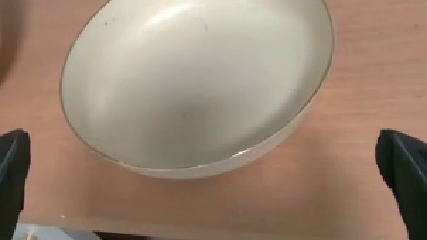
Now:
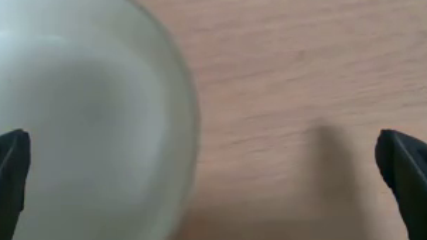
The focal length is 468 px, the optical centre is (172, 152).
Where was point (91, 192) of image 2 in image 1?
[252, 98]
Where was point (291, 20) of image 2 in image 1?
[413, 4]
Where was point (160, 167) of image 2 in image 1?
[301, 87]
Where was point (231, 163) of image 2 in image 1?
[351, 89]
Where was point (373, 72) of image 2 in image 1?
out of view
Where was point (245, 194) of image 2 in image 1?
[358, 108]
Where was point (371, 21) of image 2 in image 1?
out of view
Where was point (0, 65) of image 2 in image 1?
[199, 16]
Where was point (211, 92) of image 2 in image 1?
[344, 46]
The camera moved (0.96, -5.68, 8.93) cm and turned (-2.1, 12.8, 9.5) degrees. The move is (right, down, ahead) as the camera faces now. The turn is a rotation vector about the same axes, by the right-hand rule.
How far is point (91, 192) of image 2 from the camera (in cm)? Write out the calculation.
In image 1: (252, 98)
Lens distortion: small
Without the rotation = (252, 98) rotated by (2.1, -12.8, -9.5) degrees = (136, 77)
Parallax in y = 77 - 192 = -115 px
Pixels from centre = 77 - 152 = -75 px
Depth = (focal length * move down - pixels from centre * move ahead) / parallax = (468 * (-5.68) - (-75) * 8.93) / (-115) = (-2658.24 - (-669.75)) / (-115) = -1988.49 / (-115) = 17.3 cm
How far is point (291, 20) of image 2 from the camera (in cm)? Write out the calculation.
In image 1: (413, 4)
Lens distortion: small
Without the rotation = (413, 4) rotated by (2.1, -12.8, -9.5) degrees = (269, -30)
Parallax in y = -30 - 20 = -50 px
Pixels from centre = -30 - 152 = -182 px
Depth = (focal length * move down - pixels from centre * move ahead) / parallax = (468 * (-5.68) - (-182) * 8.93) / (-50) = (-2658.24 - (-1625.26)) / (-50) = -1032.98 / (-50) = 20.7 cm
